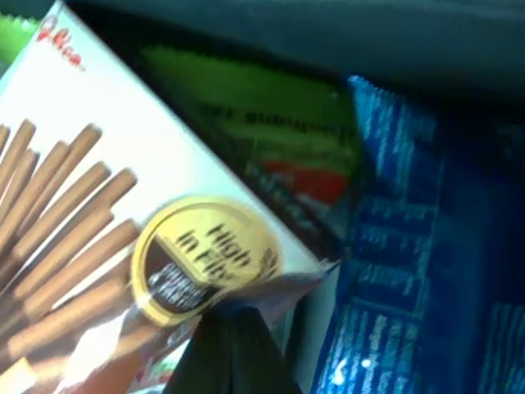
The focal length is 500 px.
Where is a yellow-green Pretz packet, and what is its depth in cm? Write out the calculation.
Position in the image: (283, 112)
Edge pixels: (194, 52), (355, 168)
Apparent span = √((355 - 194)² + (168 - 52)²) = 198 px
Actual span ≈ 4.8 cm
Depth = focal length · actual span / apparent span = 500 · 4.8 / 198 = 12.1 cm
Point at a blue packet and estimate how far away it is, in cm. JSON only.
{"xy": [444, 282], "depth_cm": 10.3}
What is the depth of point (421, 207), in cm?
10.7
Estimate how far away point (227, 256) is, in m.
0.09
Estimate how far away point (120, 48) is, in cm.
10.6
